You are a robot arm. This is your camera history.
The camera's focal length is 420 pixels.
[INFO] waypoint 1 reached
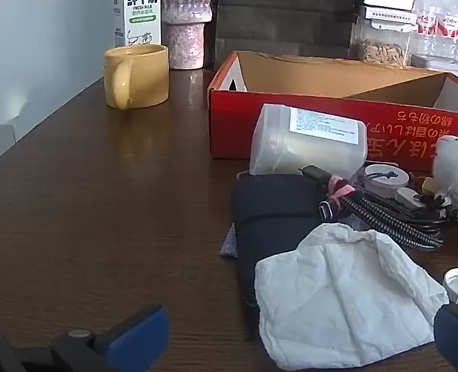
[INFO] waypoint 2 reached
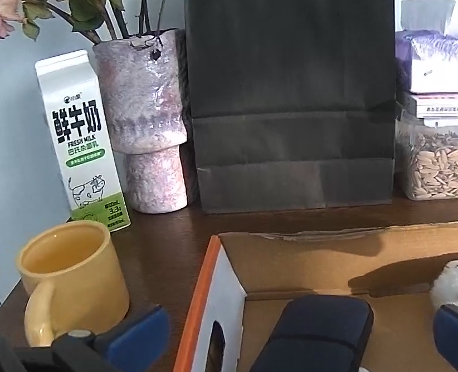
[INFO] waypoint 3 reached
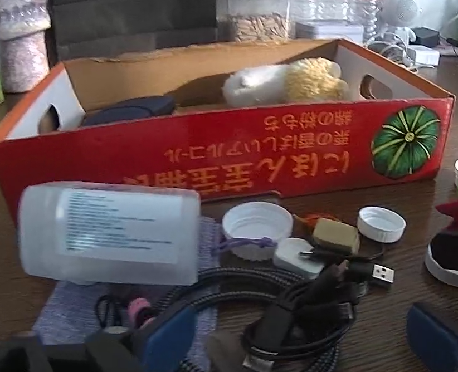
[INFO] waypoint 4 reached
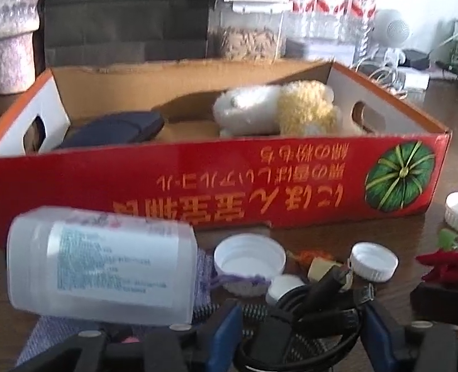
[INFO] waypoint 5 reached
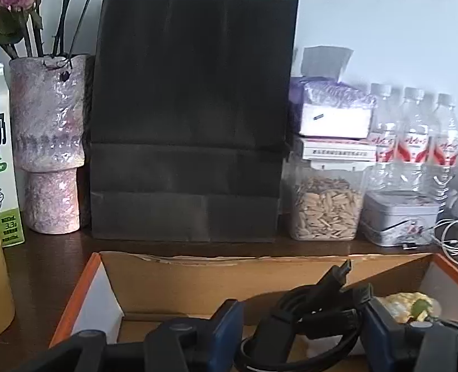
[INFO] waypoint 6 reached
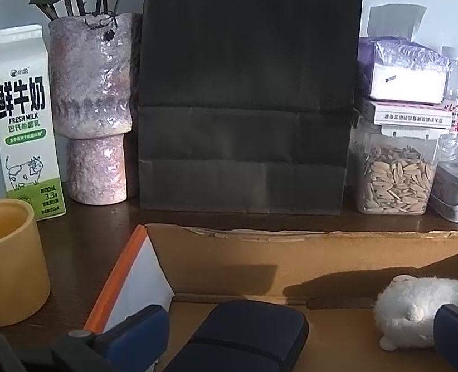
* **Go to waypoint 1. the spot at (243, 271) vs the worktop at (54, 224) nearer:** the spot at (243, 271)
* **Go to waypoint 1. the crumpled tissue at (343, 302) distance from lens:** 20 cm
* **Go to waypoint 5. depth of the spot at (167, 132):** 52 cm
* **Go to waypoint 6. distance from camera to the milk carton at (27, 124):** 43 cm
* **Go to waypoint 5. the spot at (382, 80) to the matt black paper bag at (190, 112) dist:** 32 cm
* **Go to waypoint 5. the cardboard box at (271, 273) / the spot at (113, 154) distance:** 27 cm
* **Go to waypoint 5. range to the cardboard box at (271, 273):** 36 cm
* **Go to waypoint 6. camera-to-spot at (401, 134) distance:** 45 cm
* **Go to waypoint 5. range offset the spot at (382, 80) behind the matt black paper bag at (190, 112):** 10 cm
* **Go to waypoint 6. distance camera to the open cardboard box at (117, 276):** 25 cm
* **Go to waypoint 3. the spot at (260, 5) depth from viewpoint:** 59 cm
